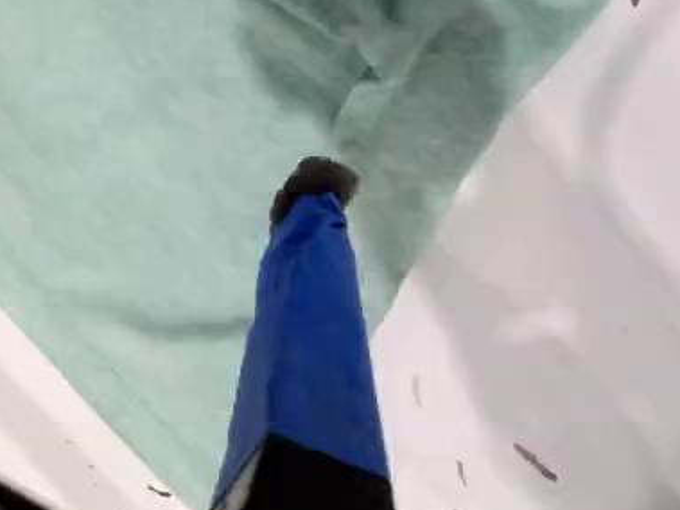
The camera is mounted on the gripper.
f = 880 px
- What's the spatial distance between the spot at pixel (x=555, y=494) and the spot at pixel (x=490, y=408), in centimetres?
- 3.5 cm
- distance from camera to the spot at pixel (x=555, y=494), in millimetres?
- 280 mm
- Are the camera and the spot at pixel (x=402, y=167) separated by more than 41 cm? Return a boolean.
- False
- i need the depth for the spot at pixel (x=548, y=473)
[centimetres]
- 27.7 cm
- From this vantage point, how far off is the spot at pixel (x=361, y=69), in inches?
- 9.2 in
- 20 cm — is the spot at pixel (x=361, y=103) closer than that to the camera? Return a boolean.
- False
